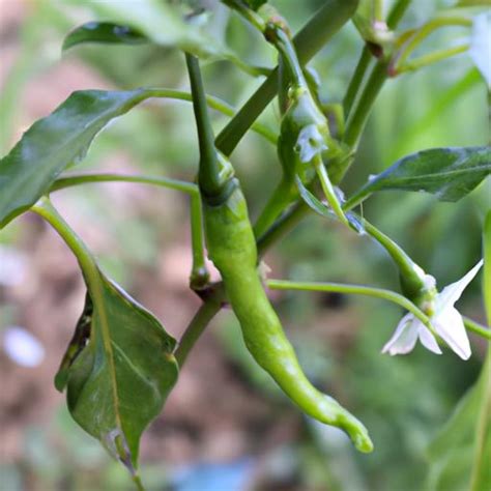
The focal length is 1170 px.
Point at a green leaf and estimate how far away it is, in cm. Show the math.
Position in the image: (113, 358)
Edge pixels: (45, 197), (140, 487)
Span in pixels = √((140 − 45)² + (487 − 197)²) = 305 px
Actual span ≈ 5.7 cm
Depth = focal length × actual span ÷ span in pixels = 1170 × 5.7 ÷ 305 = 21.9 cm
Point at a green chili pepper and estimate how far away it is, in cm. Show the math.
Position in the image: (249, 285)
Edge pixels: (186, 55), (360, 450)
Span in pixels = √((360 − 186)² + (450 − 55)²) = 432 px
Actual span ≈ 7.1 cm
Depth = focal length × actual span ÷ span in pixels = 1170 × 7.1 ÷ 432 = 19.2 cm
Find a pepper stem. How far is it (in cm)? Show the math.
Position in the image: (203, 133)
Edge pixels: (192, 55), (213, 195)
Span in pixels = √((213 − 192)² + (195 − 55)²) = 142 px
Actual span ≈ 2.3 cm
Depth = focal length × actual span ÷ span in pixels = 1170 × 2.3 ÷ 142 = 19.0 cm
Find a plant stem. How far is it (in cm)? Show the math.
Position in the image: (351, 290)
Edge pixels: (268, 280), (428, 319)
Span in pixels = √((428 − 268)² + (319 − 280)²) = 165 px
Actual span ≈ 2.9 cm
Depth = focal length × actual span ÷ span in pixels = 1170 × 2.9 ÷ 165 = 20.6 cm
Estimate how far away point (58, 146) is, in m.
0.195
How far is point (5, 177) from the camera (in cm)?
19.0
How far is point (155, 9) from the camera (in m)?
0.170
